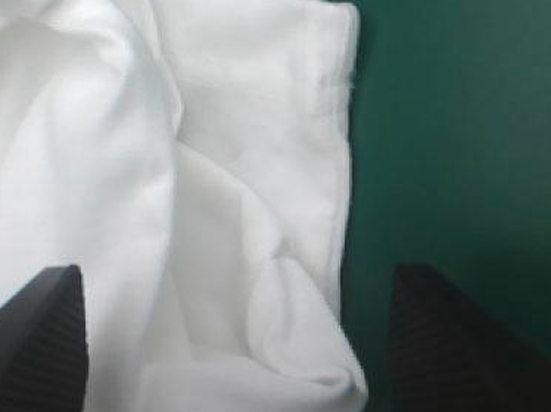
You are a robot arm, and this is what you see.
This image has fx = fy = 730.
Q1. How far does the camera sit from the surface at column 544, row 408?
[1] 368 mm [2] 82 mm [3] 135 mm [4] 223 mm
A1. 2

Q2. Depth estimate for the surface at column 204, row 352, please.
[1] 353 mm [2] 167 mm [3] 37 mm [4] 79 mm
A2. 2

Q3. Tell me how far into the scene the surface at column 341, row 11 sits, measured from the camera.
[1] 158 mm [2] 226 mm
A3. 1

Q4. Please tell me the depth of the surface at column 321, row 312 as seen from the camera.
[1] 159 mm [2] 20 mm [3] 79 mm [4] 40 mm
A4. 1

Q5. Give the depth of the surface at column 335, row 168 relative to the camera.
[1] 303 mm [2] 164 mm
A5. 2

